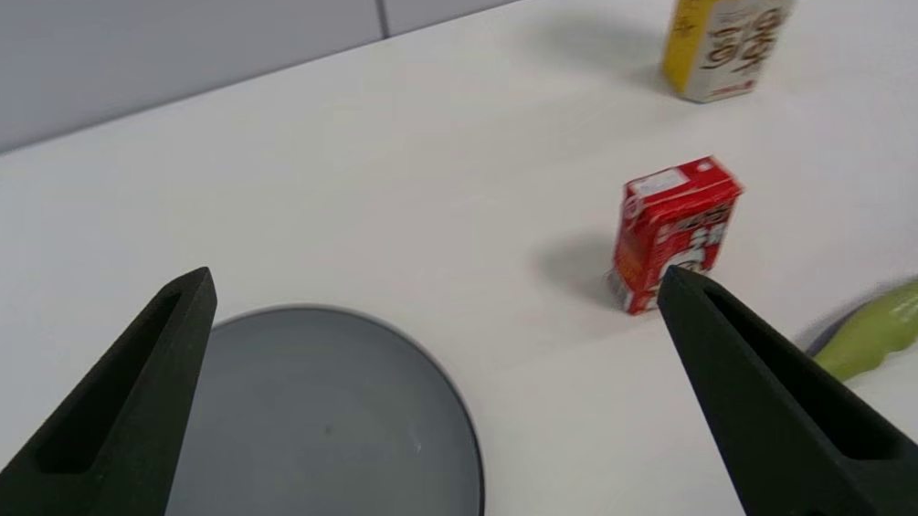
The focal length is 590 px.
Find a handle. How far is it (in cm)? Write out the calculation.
Pixel: (894, 318)
Edge pixels: (883, 292), (914, 342)
Size in pixels = sqrt((914 - 883)**2 + (342 - 292)**2) = 59 px
True size ~ 2.9 cm
Distance = focal length * true size / size in pixels = 590 * 2.9 / 59 = 29.0 cm
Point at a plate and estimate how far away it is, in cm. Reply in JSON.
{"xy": [320, 459], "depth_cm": 32.8}
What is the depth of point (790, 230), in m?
0.372
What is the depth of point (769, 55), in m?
0.417
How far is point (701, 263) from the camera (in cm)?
32.6
